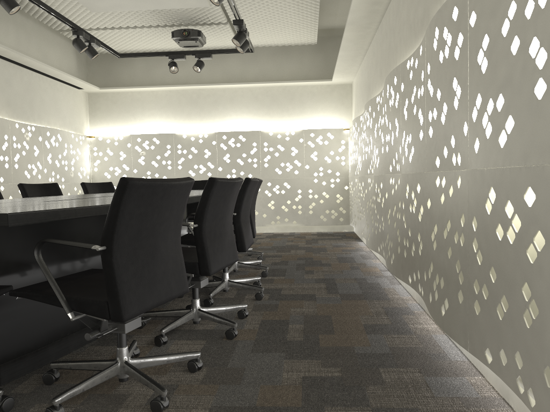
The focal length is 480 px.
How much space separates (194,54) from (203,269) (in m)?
3.41

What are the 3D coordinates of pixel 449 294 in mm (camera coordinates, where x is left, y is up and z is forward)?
(-691, -352, 1888)

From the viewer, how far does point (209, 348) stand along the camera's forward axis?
210 cm

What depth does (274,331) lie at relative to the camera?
2319 mm

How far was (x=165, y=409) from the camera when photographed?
1536mm

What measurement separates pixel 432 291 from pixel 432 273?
80 mm

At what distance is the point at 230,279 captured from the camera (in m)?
3.09

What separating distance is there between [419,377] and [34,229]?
159 cm

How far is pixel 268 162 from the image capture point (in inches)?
255

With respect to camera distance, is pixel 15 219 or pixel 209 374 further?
pixel 209 374

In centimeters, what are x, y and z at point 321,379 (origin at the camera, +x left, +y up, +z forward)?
(-17, -64, 175)

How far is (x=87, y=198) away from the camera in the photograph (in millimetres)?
2794

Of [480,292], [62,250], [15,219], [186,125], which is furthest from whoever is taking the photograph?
[186,125]

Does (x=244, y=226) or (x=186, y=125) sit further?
(x=186, y=125)

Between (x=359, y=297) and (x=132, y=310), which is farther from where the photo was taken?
(x=359, y=297)

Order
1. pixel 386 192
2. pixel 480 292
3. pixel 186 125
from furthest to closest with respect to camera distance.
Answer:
1. pixel 186 125
2. pixel 386 192
3. pixel 480 292

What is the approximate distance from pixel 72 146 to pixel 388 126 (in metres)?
4.45

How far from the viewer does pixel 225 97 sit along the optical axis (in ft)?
21.7

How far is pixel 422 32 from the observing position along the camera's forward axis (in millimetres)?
2554

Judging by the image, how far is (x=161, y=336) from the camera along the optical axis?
214 centimetres

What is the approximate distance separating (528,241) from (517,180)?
160 millimetres

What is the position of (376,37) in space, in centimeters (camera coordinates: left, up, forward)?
(-90, 150, 422)

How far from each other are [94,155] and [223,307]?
490 centimetres
